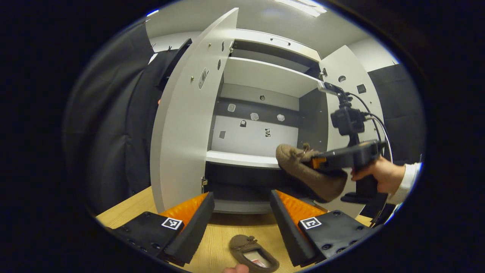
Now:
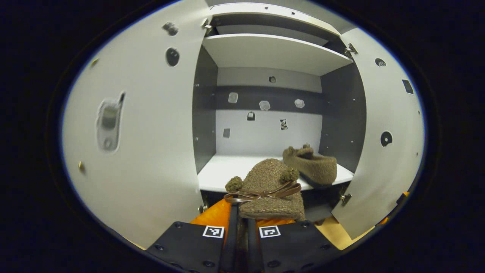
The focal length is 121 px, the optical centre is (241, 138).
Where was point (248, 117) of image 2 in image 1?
[241, 124]
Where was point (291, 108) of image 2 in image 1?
[274, 121]
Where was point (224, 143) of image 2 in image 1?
[219, 142]
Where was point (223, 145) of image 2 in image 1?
[218, 144]
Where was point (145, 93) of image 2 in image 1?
[211, 75]
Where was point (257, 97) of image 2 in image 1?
[250, 109]
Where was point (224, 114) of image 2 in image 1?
[222, 119]
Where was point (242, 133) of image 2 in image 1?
[234, 136]
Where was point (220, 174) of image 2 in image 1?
[219, 156]
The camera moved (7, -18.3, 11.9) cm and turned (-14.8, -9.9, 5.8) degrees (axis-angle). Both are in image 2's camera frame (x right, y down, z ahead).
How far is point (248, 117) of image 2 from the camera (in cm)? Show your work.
Match in image 1: (241, 124)
Lens distortion: small
Corrected for the turn = (241, 124) rotated by (14.8, 9.9, -5.8) degrees = (260, 89)
Parallax in y = 89 - 117 = -28 px
Pixels from centre = 89 - 138 = -49 px
Depth = (focal length * move down - pixels from centre * move ahead) / parallax = (121 * (-18.3) - (-49) * 11.9) / (-28) = (-2214.3 - (-583.1)) / (-28) = -1631.2 / (-28) = 58.3 cm
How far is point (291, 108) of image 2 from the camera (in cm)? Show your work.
Match in image 1: (274, 121)
Lens distortion: too large to triangulate
Depth by eye ~ 55.8 cm
